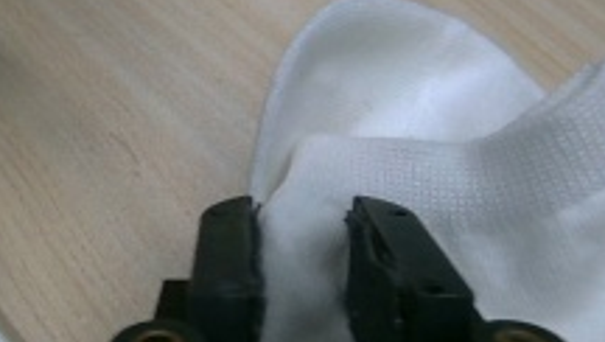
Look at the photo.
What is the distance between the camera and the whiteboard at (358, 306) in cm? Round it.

Whiteboard not found

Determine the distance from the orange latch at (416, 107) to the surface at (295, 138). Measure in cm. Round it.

Orange latch not visible

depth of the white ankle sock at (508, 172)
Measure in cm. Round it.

10

